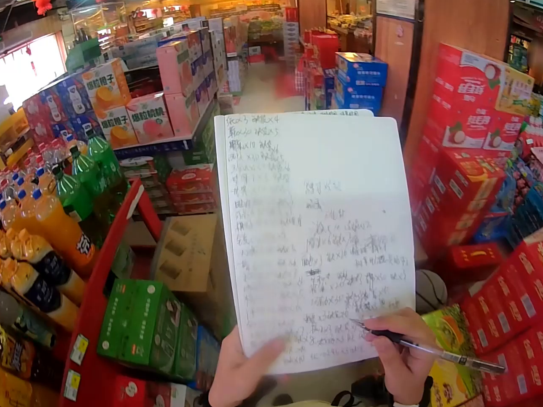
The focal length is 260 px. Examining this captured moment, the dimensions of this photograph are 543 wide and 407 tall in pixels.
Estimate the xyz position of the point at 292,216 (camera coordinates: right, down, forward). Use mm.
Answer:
(19, 12, 233)

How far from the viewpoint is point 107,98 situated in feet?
4.62

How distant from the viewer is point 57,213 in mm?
551

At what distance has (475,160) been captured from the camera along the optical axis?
0.86 metres

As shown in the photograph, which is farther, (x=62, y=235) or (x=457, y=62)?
(x=457, y=62)

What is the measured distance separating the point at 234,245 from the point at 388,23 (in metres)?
1.34

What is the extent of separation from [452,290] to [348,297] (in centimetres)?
163.9

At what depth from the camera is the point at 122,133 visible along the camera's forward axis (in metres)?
1.61

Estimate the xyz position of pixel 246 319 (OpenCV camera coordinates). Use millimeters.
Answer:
(-23, 109, 225)

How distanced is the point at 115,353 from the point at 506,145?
5.989ft

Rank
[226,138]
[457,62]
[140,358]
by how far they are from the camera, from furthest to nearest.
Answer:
[457,62], [140,358], [226,138]

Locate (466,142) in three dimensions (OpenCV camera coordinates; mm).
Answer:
(916, -279, 934)

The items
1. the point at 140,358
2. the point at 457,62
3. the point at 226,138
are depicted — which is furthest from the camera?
the point at 457,62

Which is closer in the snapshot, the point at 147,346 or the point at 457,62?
the point at 147,346

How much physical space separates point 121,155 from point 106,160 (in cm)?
116.1

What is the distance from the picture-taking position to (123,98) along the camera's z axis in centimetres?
144.6

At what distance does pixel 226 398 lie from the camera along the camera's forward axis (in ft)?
0.72

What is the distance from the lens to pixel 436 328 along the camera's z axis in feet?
2.09

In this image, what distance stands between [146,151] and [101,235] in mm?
1142

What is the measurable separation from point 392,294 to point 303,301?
0.09 m

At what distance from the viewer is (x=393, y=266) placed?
9.39 inches

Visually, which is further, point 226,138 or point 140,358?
point 140,358

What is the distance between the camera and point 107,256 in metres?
0.72
